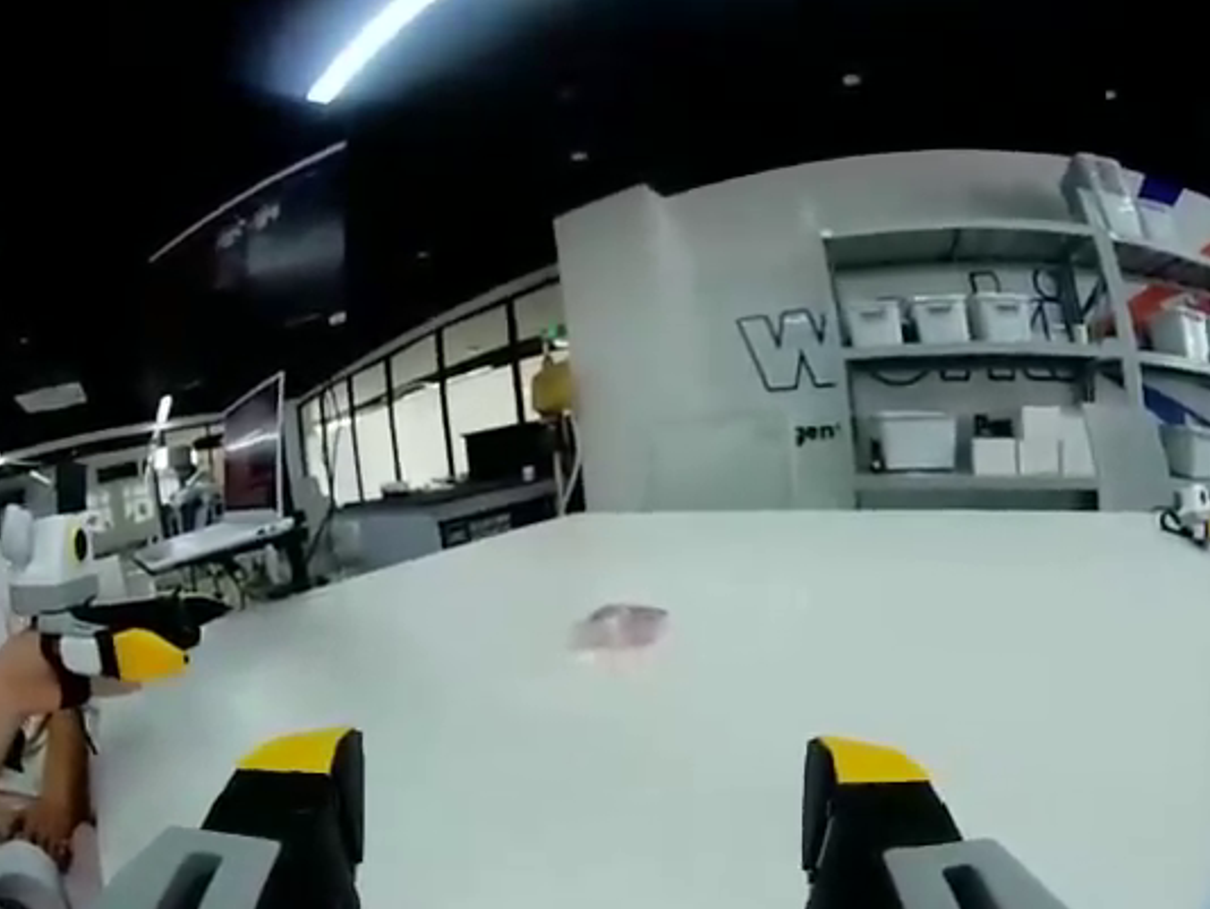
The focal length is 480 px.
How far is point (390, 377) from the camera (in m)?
4.896
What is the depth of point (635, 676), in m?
0.376
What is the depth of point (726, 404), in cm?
269.5
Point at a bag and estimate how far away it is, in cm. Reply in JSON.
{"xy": [624, 626], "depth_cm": 43.7}
